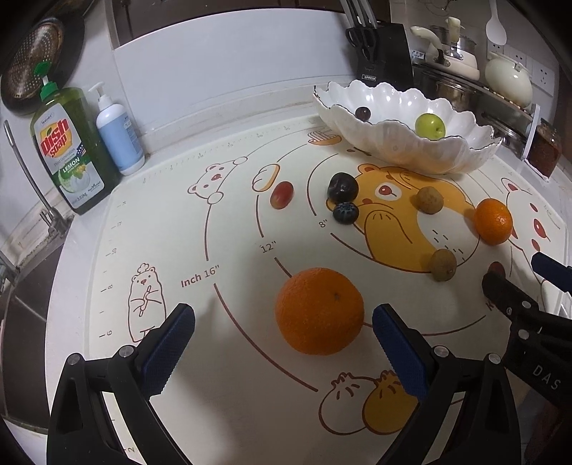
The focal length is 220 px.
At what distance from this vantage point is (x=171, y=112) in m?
0.334

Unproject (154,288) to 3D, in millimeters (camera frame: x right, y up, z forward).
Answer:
(-107, -38, 158)

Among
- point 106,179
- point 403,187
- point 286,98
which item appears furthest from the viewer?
point 286,98

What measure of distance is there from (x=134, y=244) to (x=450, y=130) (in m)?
0.497

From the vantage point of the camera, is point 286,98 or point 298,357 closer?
point 298,357

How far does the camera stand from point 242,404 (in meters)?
0.100

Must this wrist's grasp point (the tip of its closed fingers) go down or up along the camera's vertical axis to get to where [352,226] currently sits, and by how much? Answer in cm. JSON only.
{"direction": "up", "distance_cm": 4.9}

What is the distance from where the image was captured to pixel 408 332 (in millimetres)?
77

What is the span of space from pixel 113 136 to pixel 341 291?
400 millimetres

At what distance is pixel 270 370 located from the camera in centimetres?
11.3

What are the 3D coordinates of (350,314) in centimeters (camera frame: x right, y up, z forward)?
(3.2, -3.5, 9.9)

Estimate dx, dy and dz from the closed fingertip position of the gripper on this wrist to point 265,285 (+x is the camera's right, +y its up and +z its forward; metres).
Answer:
(-0.013, 0.005, 0.021)

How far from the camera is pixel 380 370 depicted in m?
0.104

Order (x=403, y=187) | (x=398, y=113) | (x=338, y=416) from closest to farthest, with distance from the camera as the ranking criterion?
(x=338, y=416), (x=403, y=187), (x=398, y=113)

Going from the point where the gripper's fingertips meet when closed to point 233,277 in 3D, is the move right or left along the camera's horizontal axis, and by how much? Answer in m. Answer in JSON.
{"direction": "left", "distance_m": 0.036}

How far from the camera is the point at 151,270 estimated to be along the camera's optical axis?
170 millimetres

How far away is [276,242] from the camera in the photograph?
0.176 m

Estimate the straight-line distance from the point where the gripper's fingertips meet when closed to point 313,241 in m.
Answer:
0.060

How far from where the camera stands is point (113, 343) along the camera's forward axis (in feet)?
0.412

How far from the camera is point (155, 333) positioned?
3.07 inches

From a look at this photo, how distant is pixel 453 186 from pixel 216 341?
0.294 metres

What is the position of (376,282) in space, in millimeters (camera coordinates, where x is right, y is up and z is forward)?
(65, -27, 143)

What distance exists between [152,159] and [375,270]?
1.327 ft

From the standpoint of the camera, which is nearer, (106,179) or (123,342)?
(123,342)

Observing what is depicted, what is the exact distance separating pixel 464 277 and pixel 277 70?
0.489 m

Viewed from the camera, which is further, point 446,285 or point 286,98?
point 286,98

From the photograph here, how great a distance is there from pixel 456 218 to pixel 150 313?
0.958 ft
